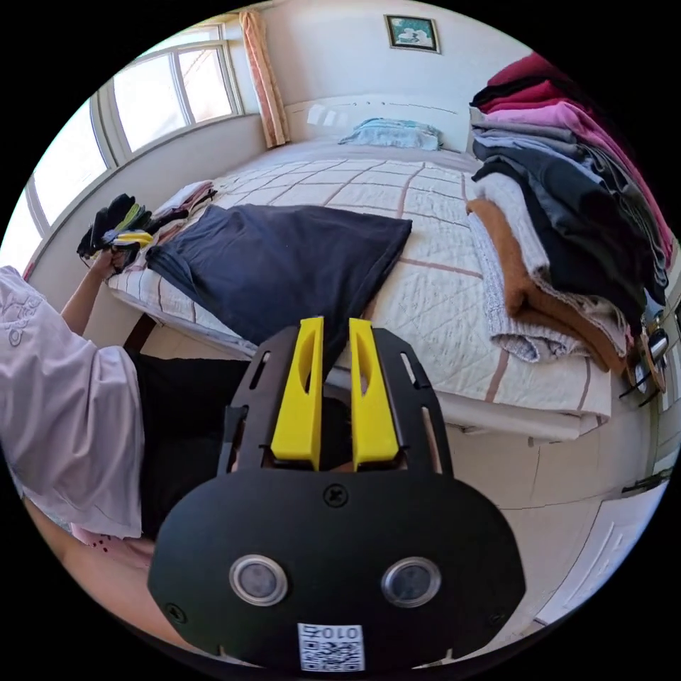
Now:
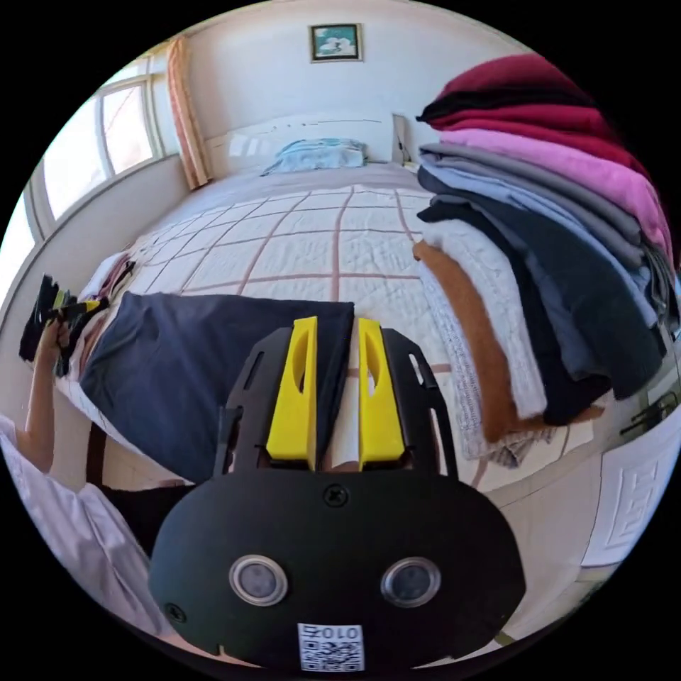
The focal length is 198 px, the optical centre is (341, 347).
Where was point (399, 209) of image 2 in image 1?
[462, 186]
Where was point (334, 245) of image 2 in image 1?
[402, 195]
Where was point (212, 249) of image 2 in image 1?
[294, 186]
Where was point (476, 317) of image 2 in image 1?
[501, 228]
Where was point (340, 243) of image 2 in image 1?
[407, 195]
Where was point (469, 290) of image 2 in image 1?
[498, 215]
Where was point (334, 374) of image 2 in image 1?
[390, 256]
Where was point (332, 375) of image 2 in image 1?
[388, 256]
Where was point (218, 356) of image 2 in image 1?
[299, 236]
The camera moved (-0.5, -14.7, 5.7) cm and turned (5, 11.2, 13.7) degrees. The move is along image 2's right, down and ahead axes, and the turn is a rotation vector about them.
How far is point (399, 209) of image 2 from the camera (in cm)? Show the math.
In image 1: (462, 186)
Lens distortion: too large to triangulate
Depth by eye ≈ 50.8 cm
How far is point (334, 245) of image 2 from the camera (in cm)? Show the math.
In image 1: (402, 195)
Lens distortion: too large to triangulate
Depth by eye ≈ 39.3 cm
